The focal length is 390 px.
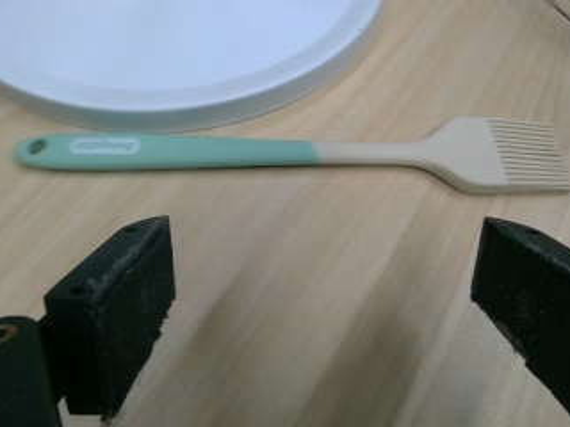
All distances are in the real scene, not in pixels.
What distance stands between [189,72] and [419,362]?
0.133m

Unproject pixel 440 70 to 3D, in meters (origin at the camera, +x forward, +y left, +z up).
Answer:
(0.171, -0.070, 0.064)

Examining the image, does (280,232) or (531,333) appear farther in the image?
(280,232)

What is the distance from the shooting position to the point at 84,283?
6.6 cm

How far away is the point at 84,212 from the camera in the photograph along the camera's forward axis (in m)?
0.135

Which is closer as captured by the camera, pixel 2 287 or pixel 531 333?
pixel 531 333

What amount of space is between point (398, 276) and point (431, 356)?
0.085 ft

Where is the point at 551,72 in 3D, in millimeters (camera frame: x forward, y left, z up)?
(173, -121, 64)

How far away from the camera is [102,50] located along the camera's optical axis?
0.158 metres

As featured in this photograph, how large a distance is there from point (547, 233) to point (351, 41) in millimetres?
107

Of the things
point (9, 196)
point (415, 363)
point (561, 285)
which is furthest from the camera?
point (9, 196)

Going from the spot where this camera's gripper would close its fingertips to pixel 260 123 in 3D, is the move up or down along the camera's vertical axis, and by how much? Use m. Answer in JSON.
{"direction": "up", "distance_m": 0.043}

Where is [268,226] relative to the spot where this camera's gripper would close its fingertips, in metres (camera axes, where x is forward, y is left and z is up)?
(0.021, 0.017, 0.003)

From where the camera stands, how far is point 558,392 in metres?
0.070

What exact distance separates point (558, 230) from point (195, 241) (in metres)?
0.128

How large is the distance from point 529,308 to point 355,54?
0.131 m

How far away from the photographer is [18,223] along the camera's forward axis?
5.21 inches

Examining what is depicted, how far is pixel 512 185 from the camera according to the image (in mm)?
136

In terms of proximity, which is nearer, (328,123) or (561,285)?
(561,285)

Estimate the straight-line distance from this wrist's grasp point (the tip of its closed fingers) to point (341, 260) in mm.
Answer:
19

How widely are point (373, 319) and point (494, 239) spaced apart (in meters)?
0.047

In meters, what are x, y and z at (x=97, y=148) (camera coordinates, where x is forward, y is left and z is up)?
(0.137, 0.066, 0.023)

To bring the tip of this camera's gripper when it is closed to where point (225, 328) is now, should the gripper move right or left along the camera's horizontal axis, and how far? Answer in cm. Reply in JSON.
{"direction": "left", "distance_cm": 2.9}

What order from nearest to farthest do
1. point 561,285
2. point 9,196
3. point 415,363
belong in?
point 561,285 → point 415,363 → point 9,196

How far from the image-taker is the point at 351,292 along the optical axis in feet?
0.406

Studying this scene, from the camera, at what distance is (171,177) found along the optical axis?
0.142 m

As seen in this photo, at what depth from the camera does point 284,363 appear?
114 millimetres
